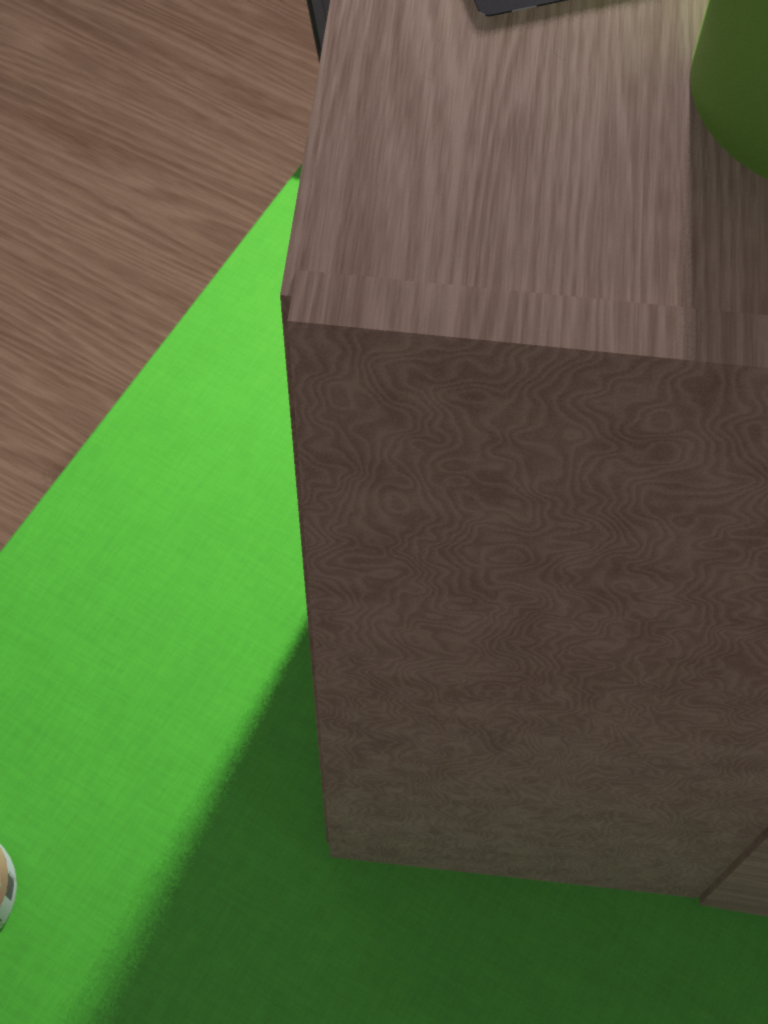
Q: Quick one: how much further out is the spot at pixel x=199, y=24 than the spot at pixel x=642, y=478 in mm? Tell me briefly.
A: About 1749 millimeters.
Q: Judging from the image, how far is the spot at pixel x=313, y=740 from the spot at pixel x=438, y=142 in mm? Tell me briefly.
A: ~636 millimeters
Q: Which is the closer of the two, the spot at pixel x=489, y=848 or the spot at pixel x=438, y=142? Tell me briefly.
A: The nearer one is the spot at pixel x=438, y=142.
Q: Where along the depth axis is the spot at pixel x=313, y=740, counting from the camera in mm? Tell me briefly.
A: Depth: 1007 millimeters.
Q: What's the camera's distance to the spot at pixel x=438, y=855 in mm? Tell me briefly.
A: The spot at pixel x=438, y=855 sits about 934 millimeters away.
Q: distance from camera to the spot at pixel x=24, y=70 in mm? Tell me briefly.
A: I'd estimate 2164 millimeters.
